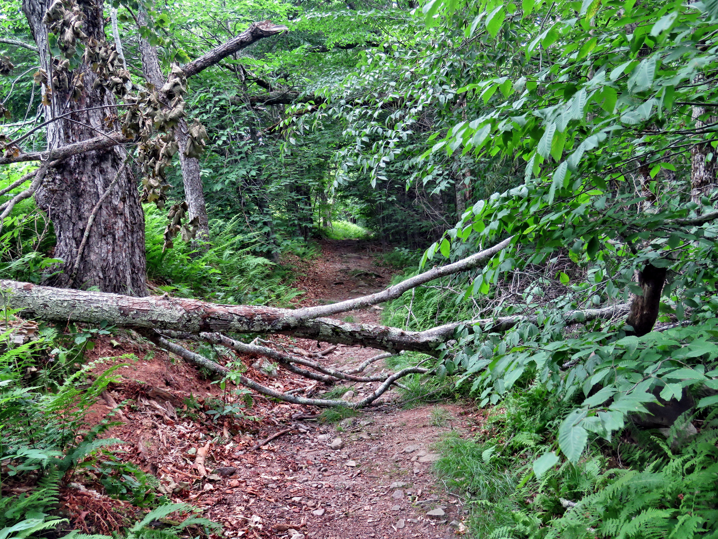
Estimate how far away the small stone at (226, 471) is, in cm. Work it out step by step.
Endpoints: (213, 472), (236, 471)
Physical size ≈ 20.4 cm
Apparent size = √((236 − 213)² + (472 − 471)²) = 23 px
Focal length ≈ 420 px
Distance from the camera = focal length × physical size ÷ apparent size = 420 × 20.4 ÷ 23 = 372.5 cm
